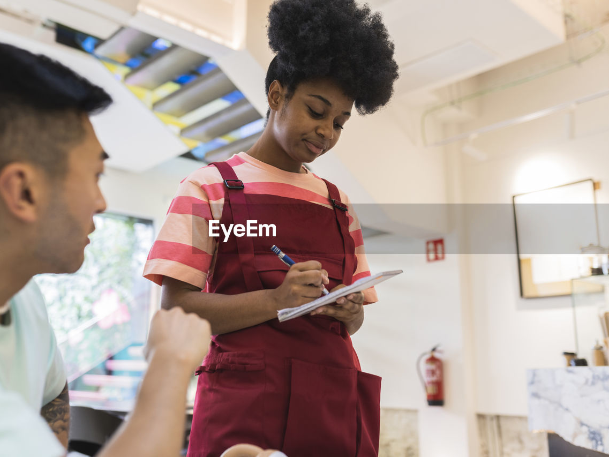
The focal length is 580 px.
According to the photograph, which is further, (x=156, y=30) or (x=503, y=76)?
(x=503, y=76)

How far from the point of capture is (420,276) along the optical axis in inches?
237

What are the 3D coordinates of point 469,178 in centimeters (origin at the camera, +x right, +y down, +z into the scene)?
(170, -52, 596)

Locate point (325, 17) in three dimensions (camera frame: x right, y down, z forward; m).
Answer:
(0.06, -0.58, 1.59)

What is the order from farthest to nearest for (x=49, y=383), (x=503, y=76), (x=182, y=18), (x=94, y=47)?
(x=503, y=76), (x=94, y=47), (x=182, y=18), (x=49, y=383)

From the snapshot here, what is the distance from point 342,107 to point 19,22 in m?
3.33

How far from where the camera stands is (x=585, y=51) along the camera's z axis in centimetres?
517

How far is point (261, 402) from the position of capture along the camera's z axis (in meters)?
1.18

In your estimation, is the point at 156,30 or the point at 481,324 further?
the point at 481,324

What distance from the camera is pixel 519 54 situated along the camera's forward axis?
451 cm

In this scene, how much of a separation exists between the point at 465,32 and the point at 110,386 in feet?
17.0

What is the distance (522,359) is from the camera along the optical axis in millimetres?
5216

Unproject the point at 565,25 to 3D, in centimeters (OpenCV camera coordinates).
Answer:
(211, -164, 471)

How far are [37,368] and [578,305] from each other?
3734 mm

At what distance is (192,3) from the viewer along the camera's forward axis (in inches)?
151

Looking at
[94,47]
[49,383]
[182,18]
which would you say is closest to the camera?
[49,383]

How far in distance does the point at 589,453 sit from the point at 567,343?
1518mm

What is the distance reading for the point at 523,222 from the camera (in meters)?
5.37

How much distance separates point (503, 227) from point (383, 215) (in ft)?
4.27

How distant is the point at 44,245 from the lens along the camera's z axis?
28.7 inches

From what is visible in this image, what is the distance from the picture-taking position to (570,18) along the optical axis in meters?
4.61

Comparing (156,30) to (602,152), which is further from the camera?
(602,152)

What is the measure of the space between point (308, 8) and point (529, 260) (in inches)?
169
